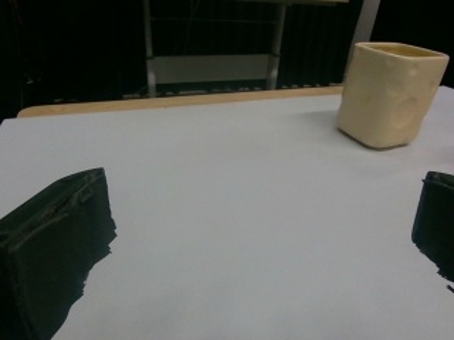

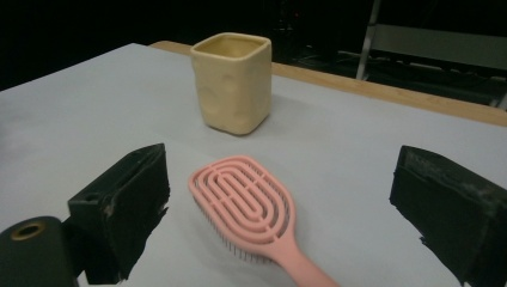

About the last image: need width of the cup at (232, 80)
I'd put it at 3.9 inches.
